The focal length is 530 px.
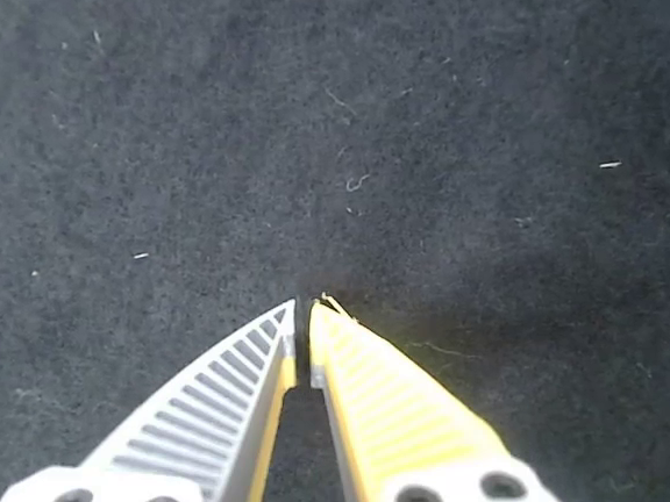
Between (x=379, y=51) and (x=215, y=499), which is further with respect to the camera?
(x=379, y=51)

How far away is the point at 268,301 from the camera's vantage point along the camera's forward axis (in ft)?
0.423

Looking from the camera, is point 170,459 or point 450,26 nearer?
point 170,459

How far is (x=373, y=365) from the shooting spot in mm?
104

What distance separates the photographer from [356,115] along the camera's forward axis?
0.401 feet

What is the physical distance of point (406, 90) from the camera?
121 mm

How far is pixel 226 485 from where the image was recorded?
78 mm

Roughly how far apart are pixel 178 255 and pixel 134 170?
22mm

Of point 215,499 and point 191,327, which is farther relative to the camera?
point 191,327

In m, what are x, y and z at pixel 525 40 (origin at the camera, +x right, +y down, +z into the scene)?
(0.043, -0.048, 0.120)

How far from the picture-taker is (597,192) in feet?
0.412

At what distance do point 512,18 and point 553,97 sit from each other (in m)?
0.020

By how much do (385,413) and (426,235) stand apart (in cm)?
4.8

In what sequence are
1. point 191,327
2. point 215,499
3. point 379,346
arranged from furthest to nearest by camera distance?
point 191,327, point 379,346, point 215,499

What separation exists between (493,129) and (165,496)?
0.100 m

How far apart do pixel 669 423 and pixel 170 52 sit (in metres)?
0.151

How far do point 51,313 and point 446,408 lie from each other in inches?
3.79

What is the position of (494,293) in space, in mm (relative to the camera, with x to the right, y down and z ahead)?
(39, 10, 129)

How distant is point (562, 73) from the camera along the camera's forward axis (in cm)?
12.1

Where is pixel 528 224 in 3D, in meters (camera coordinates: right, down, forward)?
(0.046, -0.006, 0.127)

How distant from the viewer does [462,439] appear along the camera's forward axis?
8.5 cm

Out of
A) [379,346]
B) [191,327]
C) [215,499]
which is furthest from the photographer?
[191,327]

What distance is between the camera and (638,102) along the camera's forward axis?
12.2 cm
